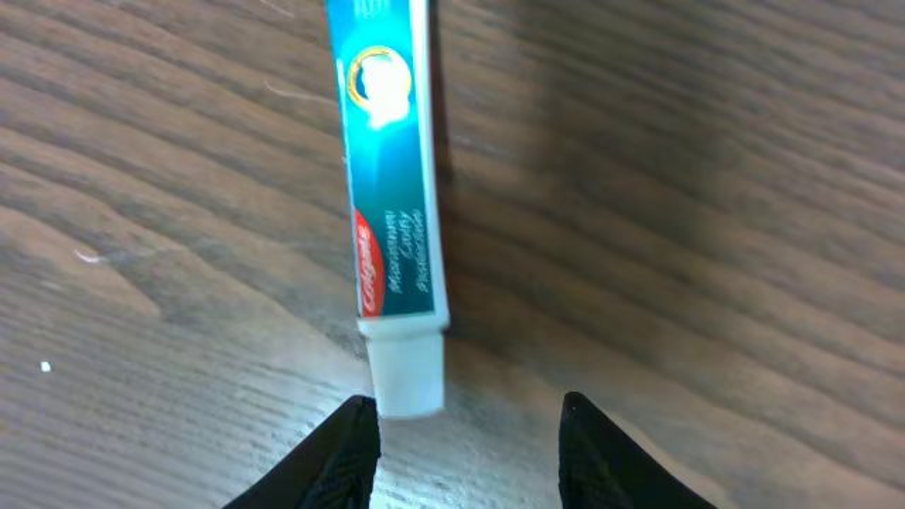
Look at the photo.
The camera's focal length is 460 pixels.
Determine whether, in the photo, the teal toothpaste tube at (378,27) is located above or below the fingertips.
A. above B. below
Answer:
A. above
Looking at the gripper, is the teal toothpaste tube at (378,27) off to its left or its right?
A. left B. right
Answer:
A. left
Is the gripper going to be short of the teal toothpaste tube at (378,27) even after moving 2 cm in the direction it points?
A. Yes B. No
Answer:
A. Yes
